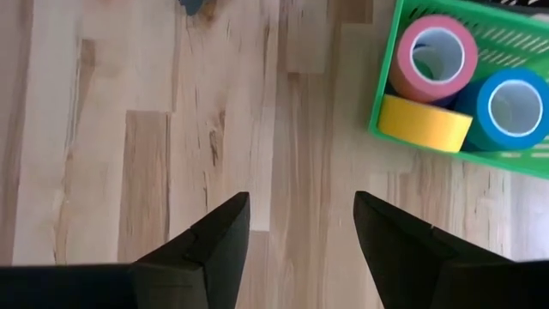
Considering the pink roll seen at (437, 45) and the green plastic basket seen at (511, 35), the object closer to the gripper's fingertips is the pink roll.
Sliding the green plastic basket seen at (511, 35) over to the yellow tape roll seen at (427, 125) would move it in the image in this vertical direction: down.
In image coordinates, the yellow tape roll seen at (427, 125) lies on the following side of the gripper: right.
